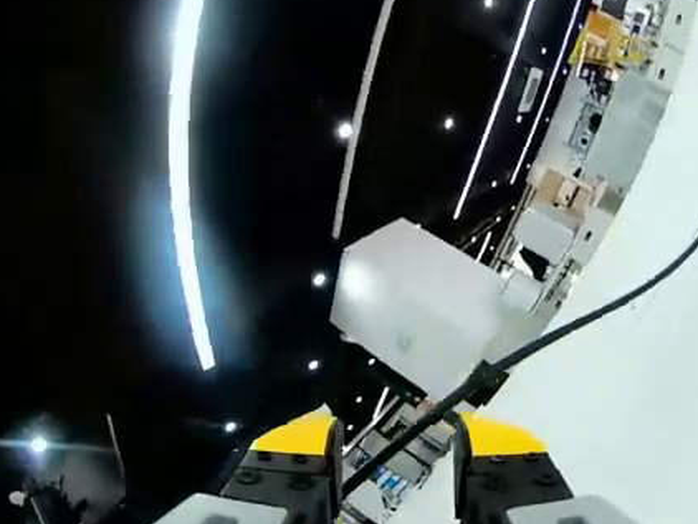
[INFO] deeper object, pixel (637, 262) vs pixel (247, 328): pixel (247, 328)
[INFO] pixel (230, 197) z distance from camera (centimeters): 254
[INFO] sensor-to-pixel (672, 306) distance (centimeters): 20
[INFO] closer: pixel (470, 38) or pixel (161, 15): pixel (161, 15)
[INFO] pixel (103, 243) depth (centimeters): 191
